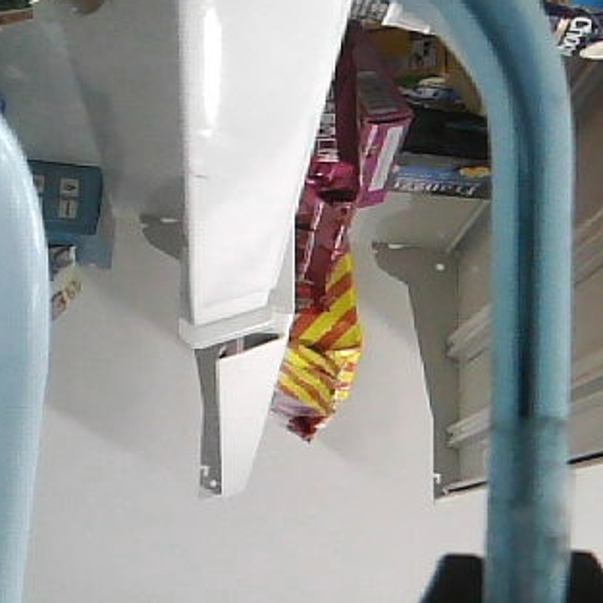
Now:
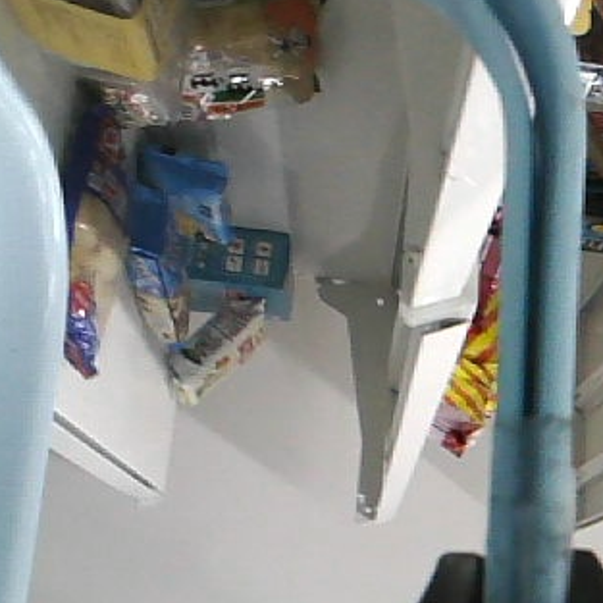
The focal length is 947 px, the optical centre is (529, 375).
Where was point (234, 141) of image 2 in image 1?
[10, 60]
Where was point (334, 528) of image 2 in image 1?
[178, 503]
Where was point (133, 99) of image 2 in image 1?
out of view
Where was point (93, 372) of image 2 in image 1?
out of view
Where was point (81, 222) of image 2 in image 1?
out of view
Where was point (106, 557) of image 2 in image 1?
out of view
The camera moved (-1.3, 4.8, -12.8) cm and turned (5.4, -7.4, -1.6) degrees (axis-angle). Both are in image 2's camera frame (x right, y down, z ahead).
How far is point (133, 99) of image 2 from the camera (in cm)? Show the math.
Match in image 1: out of view, so can't triangulate
Depth ≈ 81.0 cm
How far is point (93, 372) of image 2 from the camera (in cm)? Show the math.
Match in image 1: out of view, so can't triangulate
Depth ≈ 78.0 cm
